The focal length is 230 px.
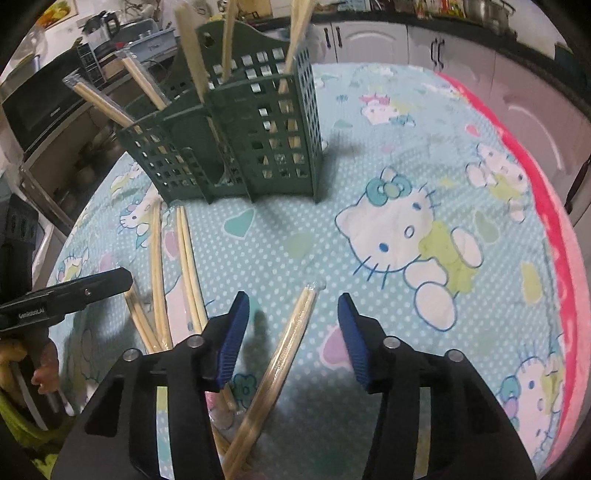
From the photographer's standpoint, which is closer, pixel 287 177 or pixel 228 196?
pixel 287 177

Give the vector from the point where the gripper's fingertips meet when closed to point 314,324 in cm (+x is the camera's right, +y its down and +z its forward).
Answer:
(1.2, 1.3, 0.0)

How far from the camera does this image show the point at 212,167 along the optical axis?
0.19 m

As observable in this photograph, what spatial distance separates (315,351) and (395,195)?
0.13 m

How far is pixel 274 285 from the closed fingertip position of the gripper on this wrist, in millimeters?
26

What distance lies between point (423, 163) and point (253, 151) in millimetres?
160

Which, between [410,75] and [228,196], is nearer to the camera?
[228,196]

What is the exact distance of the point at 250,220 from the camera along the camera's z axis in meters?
0.19

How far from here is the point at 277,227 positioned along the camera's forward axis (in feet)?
0.58

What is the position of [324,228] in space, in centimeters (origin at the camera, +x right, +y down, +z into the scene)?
(2.3, -1.0, 16.8)

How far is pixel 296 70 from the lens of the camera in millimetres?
101

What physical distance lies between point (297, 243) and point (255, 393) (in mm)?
107

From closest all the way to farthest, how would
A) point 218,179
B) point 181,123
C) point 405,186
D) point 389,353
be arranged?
point 389,353, point 181,123, point 405,186, point 218,179

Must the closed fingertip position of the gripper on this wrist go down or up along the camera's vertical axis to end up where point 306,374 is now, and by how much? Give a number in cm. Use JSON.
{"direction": "down", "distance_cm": 3.9}

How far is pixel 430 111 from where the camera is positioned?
24.2cm

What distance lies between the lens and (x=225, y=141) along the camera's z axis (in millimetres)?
150

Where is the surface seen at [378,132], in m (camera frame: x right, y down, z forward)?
(0.097, -0.127, 0.227)

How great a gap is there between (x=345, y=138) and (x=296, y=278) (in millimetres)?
169

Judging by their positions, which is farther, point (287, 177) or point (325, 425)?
point (287, 177)

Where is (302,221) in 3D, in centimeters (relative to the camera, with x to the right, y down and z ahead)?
(0.7, -1.6, 17.6)

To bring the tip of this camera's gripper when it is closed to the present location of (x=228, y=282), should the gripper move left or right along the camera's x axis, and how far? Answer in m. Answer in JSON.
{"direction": "left", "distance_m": 0.048}

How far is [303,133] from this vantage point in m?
0.14

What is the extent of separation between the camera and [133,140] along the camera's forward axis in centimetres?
15.5

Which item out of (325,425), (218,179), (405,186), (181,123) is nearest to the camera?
(325,425)

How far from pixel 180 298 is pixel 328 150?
0.651 ft

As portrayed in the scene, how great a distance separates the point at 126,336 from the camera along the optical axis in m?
0.14

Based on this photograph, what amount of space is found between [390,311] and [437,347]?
4.0 cm
